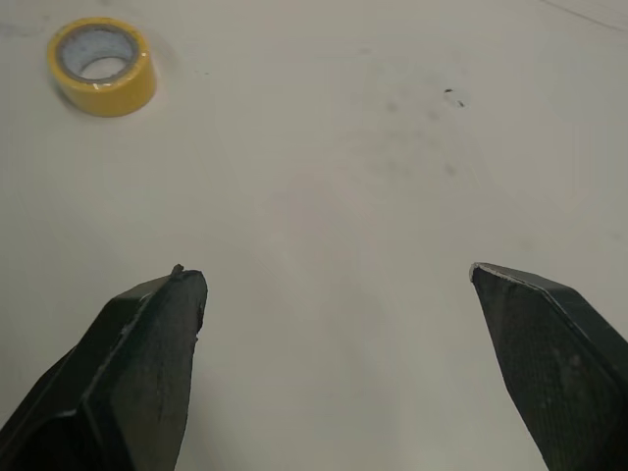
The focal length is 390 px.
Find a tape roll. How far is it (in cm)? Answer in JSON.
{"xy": [85, 41], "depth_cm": 19.5}
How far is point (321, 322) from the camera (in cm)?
15.2
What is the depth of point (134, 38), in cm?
19.1
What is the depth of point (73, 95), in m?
0.182
